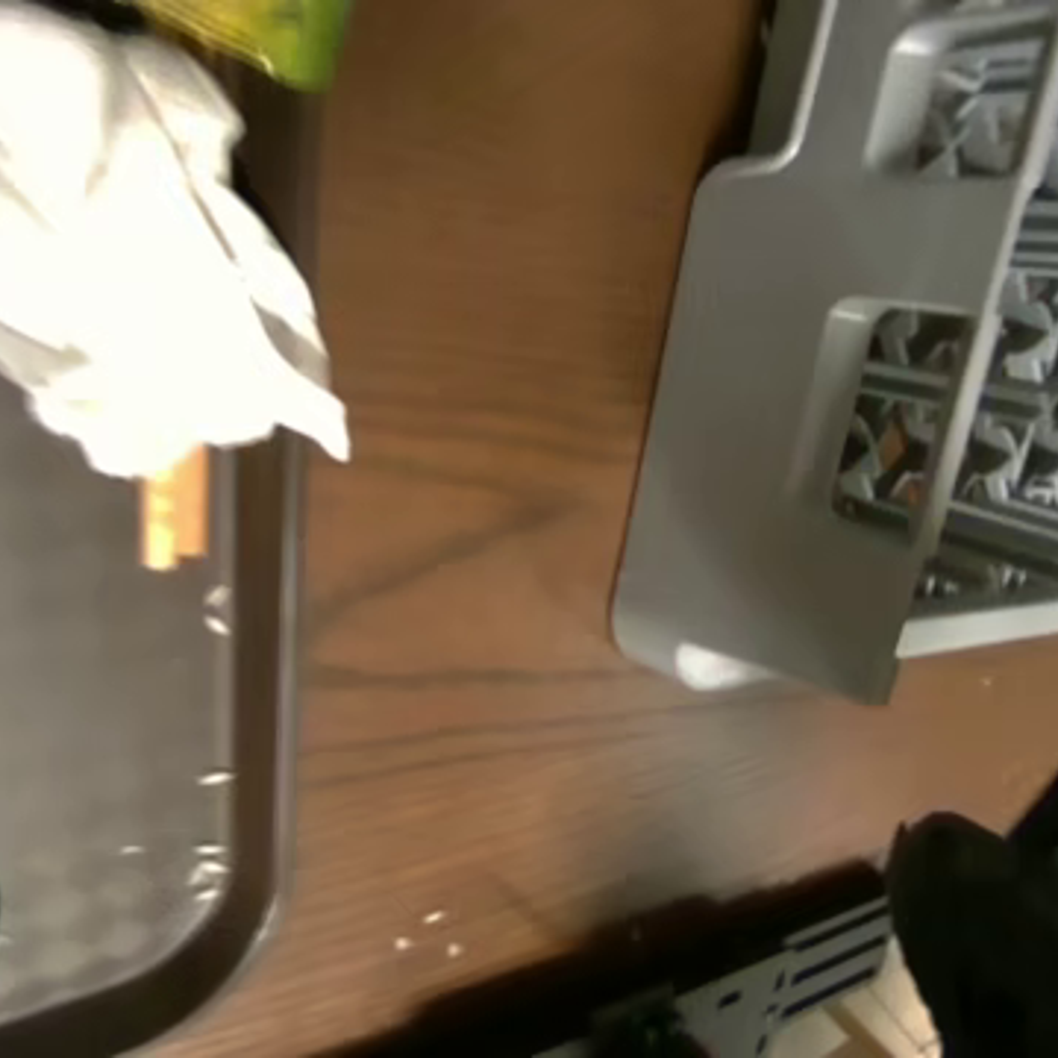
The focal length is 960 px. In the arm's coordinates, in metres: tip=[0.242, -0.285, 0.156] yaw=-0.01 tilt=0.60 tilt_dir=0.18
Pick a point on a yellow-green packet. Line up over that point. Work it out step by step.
Yellow-green packet: pixel (292, 54)
Where the gripper would land: (55, 477)
Gap right in the picture ≈ 0.051 m
Gap up in the picture ≈ 0.091 m
Picture right, in the arm's axes = (cos(yaw), sin(yaw)) = (cos(-0.01), sin(-0.01)) = (1.000, -0.010)
Picture up, in the arm's axes = (-sin(yaw), cos(yaw)) = (0.010, 1.000)
Move = gap right × picture right + gap up × picture up = 0.051 × (1.000, -0.010) + 0.091 × (0.010, 1.000) = (0.052, 0.090) m
Target = tip + move = (0.242, -0.285) + (0.052, 0.090) = (0.294, -0.195) m
Length of the move = √(0.052² + 0.090²) = 0.104 m
Lined up before the move (within 0.02 m)? 0.104 ≥ 0.02, so no
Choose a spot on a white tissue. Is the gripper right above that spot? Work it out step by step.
White tissue: pixel (95, 263)
Where the gripper would land: (55, 477)
Gap right in the picture ≈ 0.008 m
Gap up in the picture ≈ 0.050 m
Picture right, in the arm's axes = (cos(yaw), sin(yaw)) = (cos(-0.01), sin(-0.01)) = (1.000, -0.010)
Picture up, in the arm's axes = (-sin(yaw), cos(yaw)) = (0.010, 1.000)
Move = gap right × picture right + gap up × picture up = 0.008 × (1.000, -0.010) + 0.050 × (0.010, 1.000) = (0.009, 0.050) m
Target = tip + move = (0.242, -0.285) + (0.009, 0.050) = (0.251, -0.235) m
Length of the move = √(0.009² + 0.050²) = 0.051 m
Lined up (within 0.02 m)? 0.051 ≥ 0.02, so no
